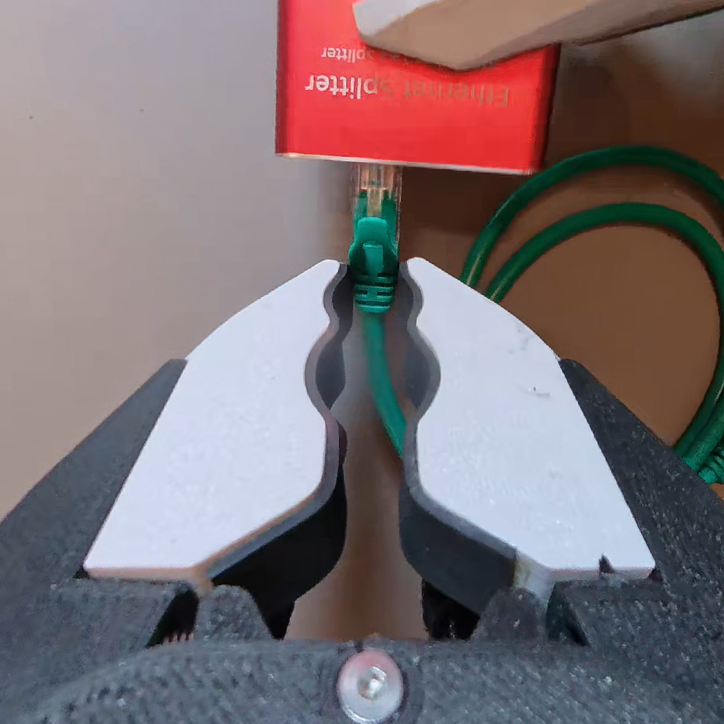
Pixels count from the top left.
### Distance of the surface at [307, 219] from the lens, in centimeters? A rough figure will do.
16 centimeters

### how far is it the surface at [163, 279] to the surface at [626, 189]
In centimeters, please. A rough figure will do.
15 centimeters

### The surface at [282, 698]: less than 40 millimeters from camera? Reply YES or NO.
NO

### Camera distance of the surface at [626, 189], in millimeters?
180 millimeters

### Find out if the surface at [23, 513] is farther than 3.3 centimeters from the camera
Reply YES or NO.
YES

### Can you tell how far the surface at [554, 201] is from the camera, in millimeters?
175 millimeters

